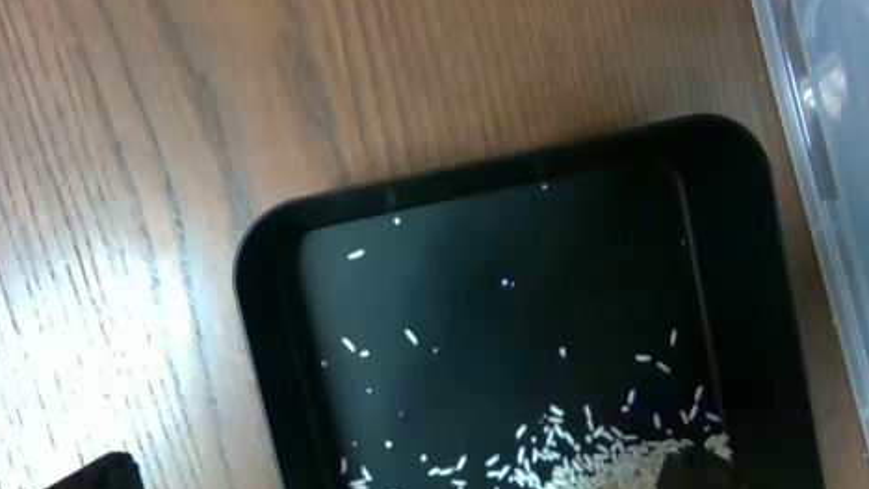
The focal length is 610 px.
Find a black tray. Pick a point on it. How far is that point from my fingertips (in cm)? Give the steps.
Where the fingertips would meet: at (394, 483), depth: about 9.5 cm
Black tray: at (624, 222), depth: about 24.5 cm
Forward = object depth - fingertip depth = 24.5 - 9.5 = 15.0 cm
Right of the fingertips: about 9.2 cm
Down from the fingertips: about -5.3 cm
Straight-line distance = sqrt(forward^2 + right^2 + down^2) = sqrt(15.0^2 + 9.2^2 + (-5.3)^2) = 18.4 cm
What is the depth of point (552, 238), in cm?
24.3
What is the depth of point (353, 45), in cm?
23.5
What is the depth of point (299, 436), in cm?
22.9
